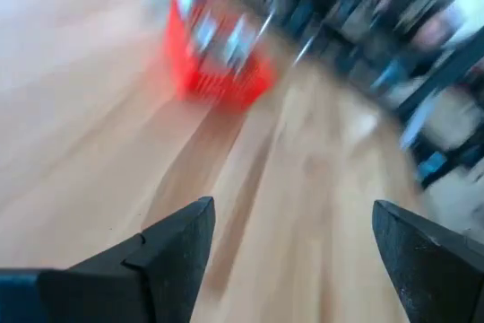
Right now, the red basket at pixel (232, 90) is 273 mm from the gripper tips.
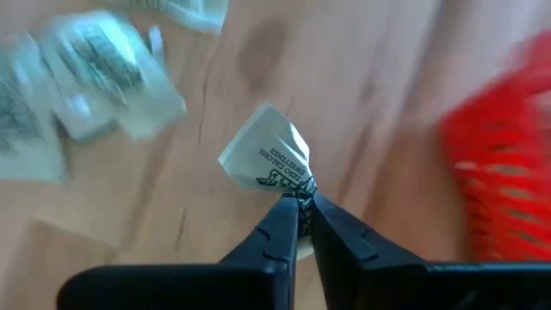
Right now, the crinkled packet at pixel (115, 86) is 91 mm from the gripper tips.
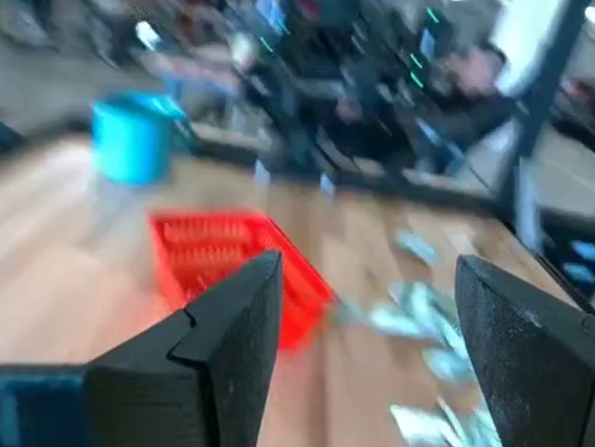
Right now, the red basket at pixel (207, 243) is 351 mm from the gripper tips.
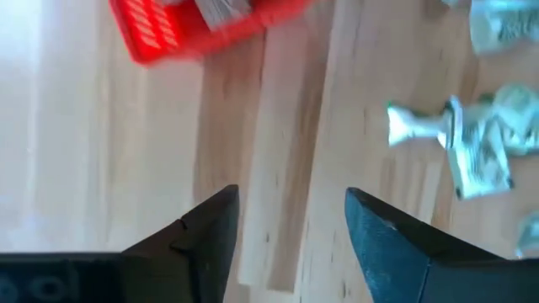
Right now, the red basket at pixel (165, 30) is 140 mm from the gripper tips.
